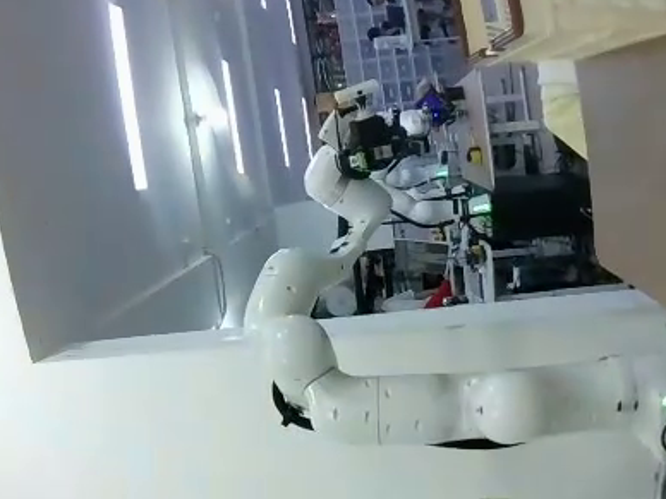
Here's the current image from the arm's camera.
(1) Let me know the depth of pixel column 572, row 220. [centimetres] Round it. Tell me briefly.
Solution: Around 290 cm.
(2) Please verify whether the lens is less than 90 cm from pixel column 139, row 462. Write 1 for yes and 0 for no.
Solution: 0
(3) Is pixel column 544, row 326 more in the foreground than pixel column 143, row 36? Write 1 for yes and 0 for no.
Solution: 1
(4) Say the depth of pixel column 253, row 187. [centimetres] Round it. Tell me briefly.
Solution: Close to 497 cm.
